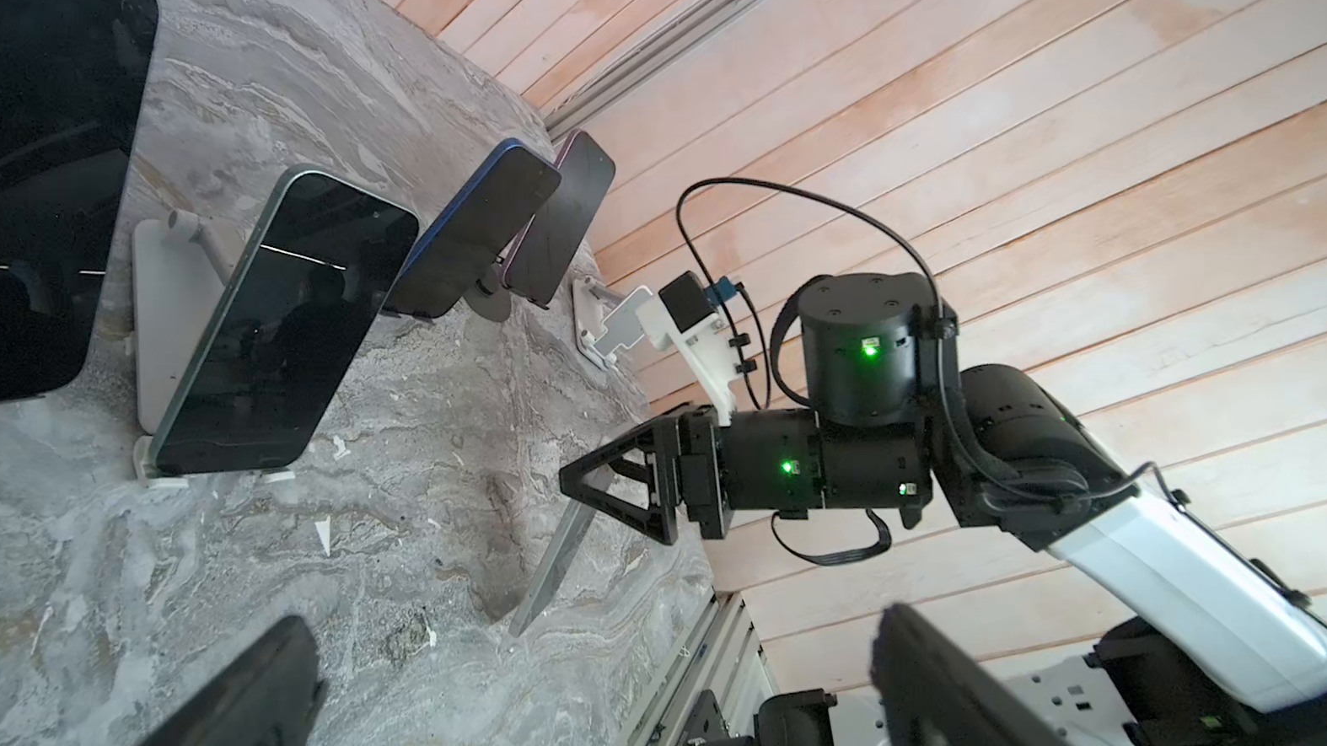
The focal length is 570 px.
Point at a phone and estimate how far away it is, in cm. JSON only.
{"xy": [332, 239], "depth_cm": 25.2}
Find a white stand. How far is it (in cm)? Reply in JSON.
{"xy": [185, 249], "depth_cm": 30.4}
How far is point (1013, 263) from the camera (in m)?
0.696
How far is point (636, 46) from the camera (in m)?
0.864
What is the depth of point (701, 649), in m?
0.647
